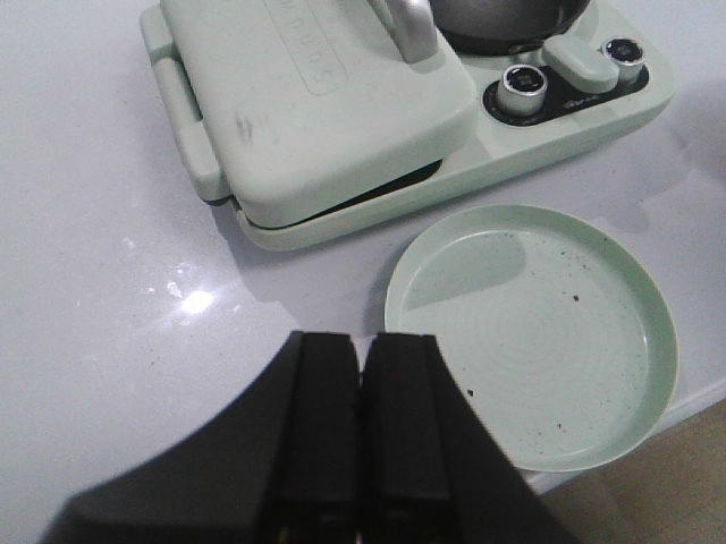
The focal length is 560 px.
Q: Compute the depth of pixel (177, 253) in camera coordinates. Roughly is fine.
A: approx. 41 cm
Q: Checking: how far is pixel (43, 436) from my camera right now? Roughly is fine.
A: approx. 34 cm
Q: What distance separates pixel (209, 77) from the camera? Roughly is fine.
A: approx. 37 cm
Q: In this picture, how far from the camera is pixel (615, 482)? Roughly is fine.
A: approx. 109 cm
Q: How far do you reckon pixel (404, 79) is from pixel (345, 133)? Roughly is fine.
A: approx. 5 cm
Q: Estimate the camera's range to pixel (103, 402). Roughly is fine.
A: approx. 35 cm
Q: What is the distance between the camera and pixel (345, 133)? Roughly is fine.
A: approx. 34 cm
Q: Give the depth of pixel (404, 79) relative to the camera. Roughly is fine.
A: approx. 35 cm
